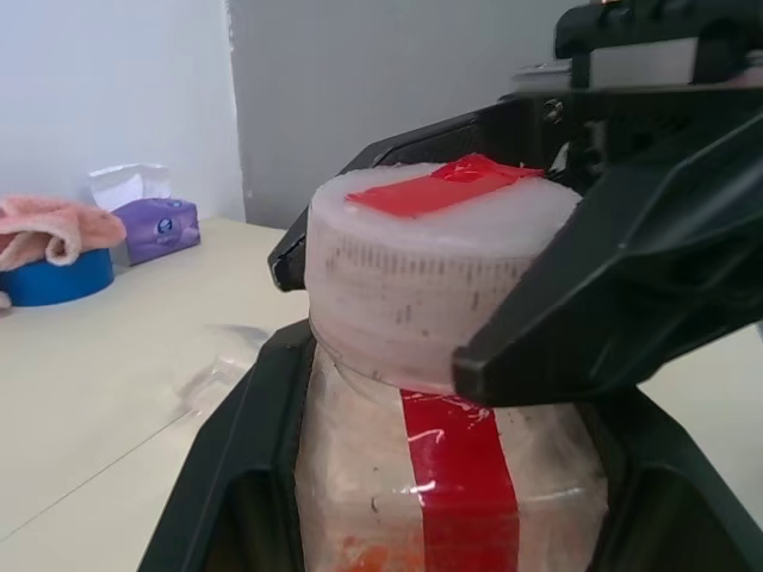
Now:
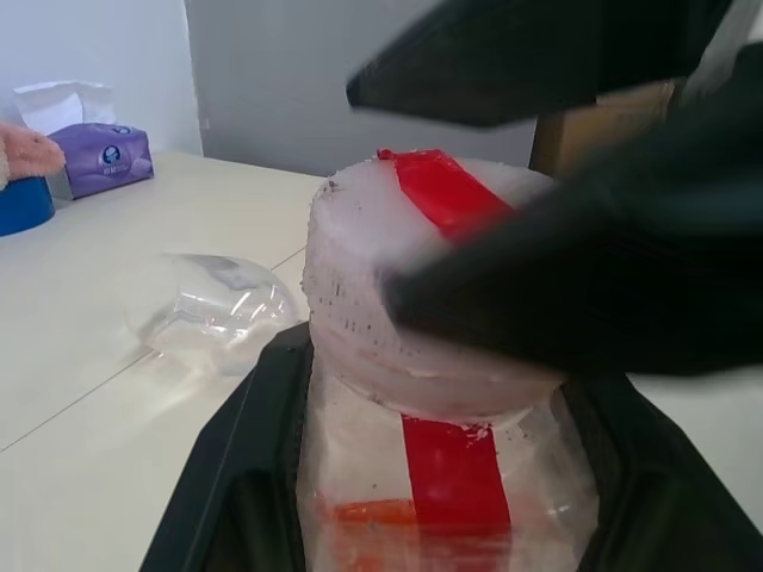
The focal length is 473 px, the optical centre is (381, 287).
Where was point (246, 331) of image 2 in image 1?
hidden
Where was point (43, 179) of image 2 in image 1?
[107, 250]
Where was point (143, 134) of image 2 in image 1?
[193, 206]
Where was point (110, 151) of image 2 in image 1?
[164, 223]
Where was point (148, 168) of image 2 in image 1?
[196, 236]
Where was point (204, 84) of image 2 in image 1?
[249, 158]
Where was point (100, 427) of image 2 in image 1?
[144, 477]
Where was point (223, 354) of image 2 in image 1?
hidden
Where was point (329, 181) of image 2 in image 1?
moved
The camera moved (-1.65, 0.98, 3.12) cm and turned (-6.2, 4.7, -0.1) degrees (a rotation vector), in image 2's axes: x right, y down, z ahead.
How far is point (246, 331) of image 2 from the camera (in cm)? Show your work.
Match in image 1: hidden, so can't triangulate
Depth by eye ≈ 26.0 cm
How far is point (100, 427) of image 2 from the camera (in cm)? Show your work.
Match in image 1: (144, 477)
Lens distortion: small
With the camera's turn undone = (144, 477) rotated by (6.2, -4.7, 0.1) degrees = (103, 426)
Parallax in x = 103 − 100 = 3 px, too small to triangulate
Depth by eye ≈ 23.9 cm
